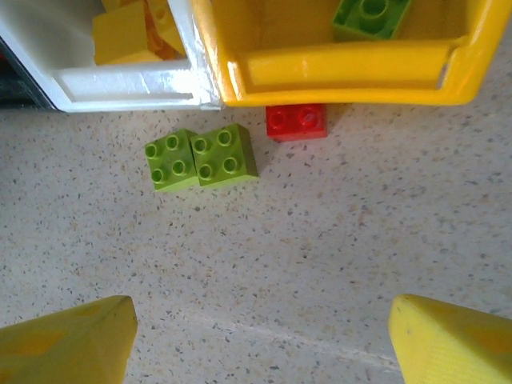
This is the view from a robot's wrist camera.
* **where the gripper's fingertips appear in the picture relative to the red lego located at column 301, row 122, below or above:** below
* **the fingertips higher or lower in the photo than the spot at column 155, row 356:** higher
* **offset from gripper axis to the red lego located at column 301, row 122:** right: 2 centimeters and up: 3 centimeters
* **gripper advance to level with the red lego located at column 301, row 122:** 10 centimeters
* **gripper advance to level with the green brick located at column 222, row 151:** 11 centimeters
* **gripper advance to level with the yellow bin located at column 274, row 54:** 9 centimeters
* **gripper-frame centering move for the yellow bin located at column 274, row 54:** right: 1 centimeter / up: 7 centimeters
